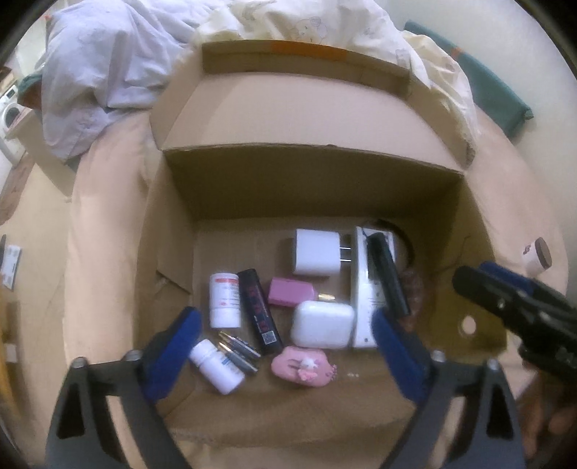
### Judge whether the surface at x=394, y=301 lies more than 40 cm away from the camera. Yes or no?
No

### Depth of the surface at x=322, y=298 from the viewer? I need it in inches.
8.2

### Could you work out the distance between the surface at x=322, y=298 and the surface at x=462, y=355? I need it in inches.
6.9

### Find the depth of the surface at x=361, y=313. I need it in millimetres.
189

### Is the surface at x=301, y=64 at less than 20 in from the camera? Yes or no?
Yes

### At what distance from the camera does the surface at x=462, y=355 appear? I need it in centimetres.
15.9

